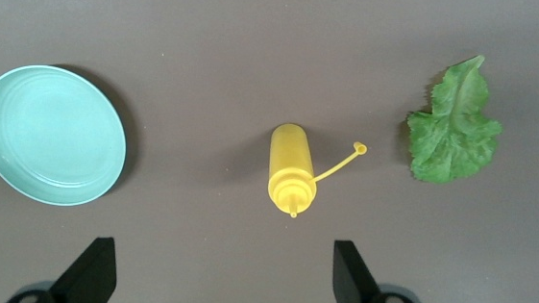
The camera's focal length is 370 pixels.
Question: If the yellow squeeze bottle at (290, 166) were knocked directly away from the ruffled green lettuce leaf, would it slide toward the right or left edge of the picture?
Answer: left

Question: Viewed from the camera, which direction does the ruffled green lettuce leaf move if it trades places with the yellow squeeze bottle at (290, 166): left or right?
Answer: left

